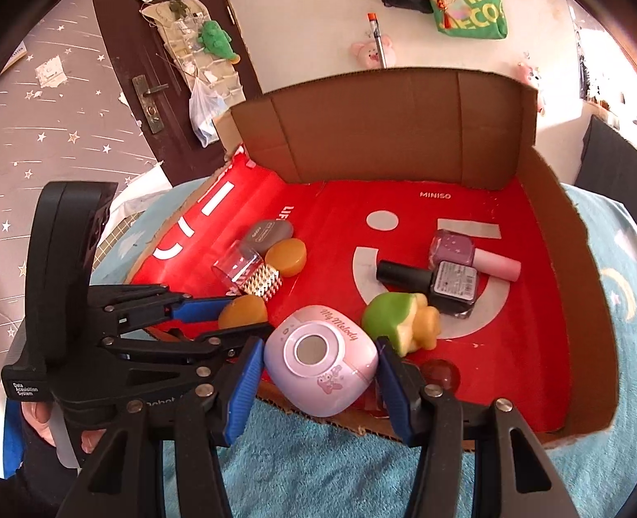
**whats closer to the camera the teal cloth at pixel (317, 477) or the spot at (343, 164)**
The teal cloth at pixel (317, 477)

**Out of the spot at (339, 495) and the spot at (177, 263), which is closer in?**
The spot at (339, 495)

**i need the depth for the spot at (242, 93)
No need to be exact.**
1054 millimetres

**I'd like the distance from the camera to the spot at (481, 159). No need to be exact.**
218 millimetres

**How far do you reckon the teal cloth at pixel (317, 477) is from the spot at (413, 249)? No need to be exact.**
191 millimetres

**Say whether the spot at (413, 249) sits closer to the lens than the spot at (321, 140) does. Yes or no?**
Yes

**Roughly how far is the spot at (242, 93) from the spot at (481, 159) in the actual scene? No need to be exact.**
1255 millimetres

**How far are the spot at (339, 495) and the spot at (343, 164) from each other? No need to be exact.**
325 millimetres

